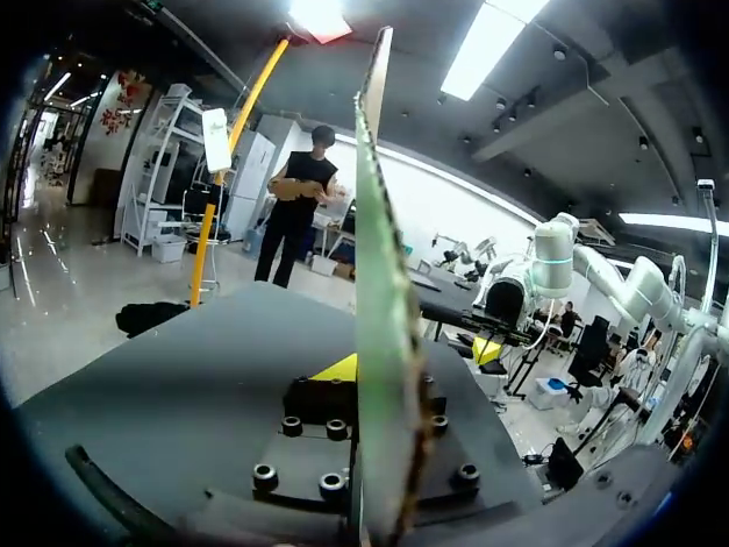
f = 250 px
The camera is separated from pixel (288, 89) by 11 feet.
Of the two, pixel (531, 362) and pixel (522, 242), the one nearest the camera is pixel (531, 362).
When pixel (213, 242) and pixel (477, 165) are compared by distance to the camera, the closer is pixel (213, 242).
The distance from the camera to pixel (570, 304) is 14 feet.
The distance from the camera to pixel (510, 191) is 14 feet.
